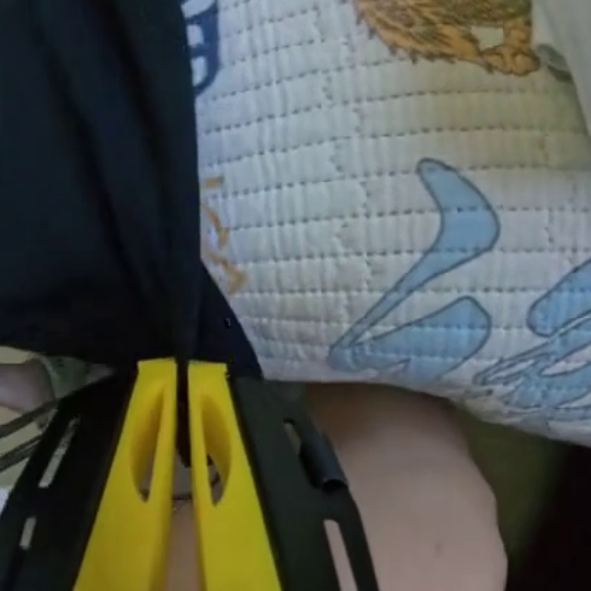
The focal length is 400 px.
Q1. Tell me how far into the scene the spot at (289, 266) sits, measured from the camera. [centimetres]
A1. about 15.8 centimetres

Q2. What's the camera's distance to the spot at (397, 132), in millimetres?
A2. about 138 millimetres

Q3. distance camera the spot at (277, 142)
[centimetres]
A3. about 15.0 centimetres

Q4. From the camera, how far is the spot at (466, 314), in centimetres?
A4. about 14.2 centimetres

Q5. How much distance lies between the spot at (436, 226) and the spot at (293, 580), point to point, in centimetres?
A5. about 11.8 centimetres

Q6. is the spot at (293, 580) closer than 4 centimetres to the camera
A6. no

